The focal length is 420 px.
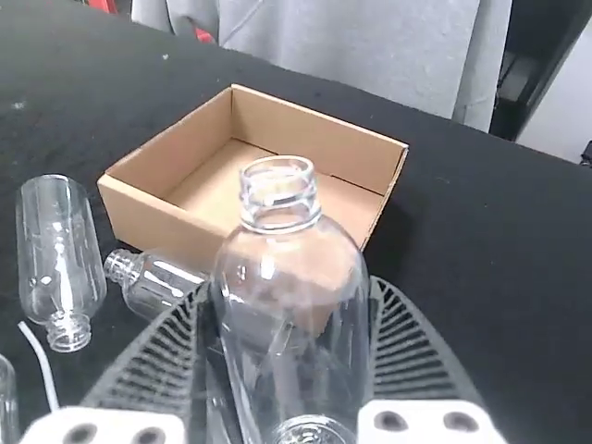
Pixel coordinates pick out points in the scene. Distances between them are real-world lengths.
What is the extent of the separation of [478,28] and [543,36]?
84.2cm

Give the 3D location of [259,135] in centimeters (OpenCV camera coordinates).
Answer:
(-2.8, -7.0, 36.0)

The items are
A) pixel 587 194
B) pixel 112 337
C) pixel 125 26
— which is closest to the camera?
pixel 112 337

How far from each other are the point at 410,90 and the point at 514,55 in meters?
0.878

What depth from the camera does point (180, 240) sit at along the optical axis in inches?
9.86

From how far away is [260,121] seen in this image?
351 mm

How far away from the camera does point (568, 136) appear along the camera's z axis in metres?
1.200

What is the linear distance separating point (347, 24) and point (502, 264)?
0.331 meters

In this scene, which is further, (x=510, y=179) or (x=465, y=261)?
(x=510, y=179)

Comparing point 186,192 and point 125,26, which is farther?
point 125,26

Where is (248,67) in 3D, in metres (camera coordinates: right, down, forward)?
(-0.048, -0.167, 0.469)

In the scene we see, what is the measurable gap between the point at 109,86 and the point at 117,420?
0.409 meters

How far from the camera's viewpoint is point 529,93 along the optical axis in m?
1.184

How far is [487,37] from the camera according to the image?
452 mm

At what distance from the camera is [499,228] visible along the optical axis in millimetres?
320

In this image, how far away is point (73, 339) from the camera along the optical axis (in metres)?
0.213

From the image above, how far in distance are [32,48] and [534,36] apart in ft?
3.827

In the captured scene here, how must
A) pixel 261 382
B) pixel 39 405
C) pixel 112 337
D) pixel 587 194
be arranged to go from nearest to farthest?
pixel 261 382, pixel 39 405, pixel 112 337, pixel 587 194

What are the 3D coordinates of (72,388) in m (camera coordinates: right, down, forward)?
(-0.111, 0.087, 0.213)

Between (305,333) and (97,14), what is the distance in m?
0.571

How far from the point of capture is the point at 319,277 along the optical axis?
10.5 cm

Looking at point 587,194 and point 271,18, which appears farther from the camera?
point 271,18

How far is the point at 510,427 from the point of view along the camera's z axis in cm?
21.8
